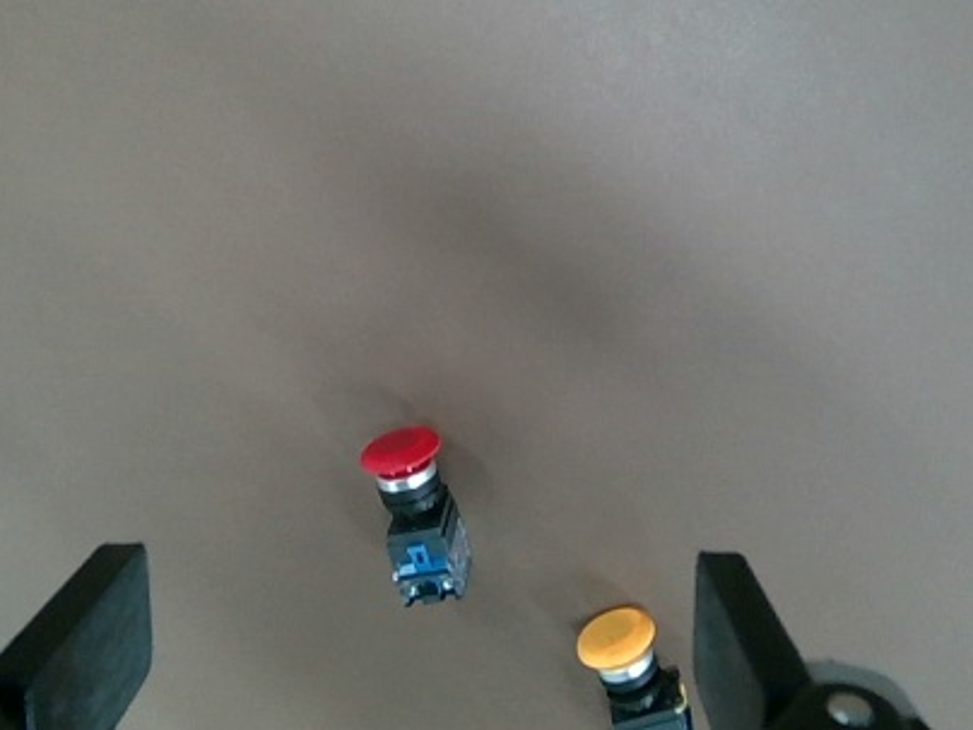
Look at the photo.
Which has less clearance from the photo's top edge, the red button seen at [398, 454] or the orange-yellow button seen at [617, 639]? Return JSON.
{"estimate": "the red button"}
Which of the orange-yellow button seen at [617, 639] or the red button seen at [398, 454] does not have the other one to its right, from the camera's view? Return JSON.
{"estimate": "the orange-yellow button"}
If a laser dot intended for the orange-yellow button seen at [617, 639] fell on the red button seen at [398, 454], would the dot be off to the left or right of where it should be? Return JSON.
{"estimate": "left"}
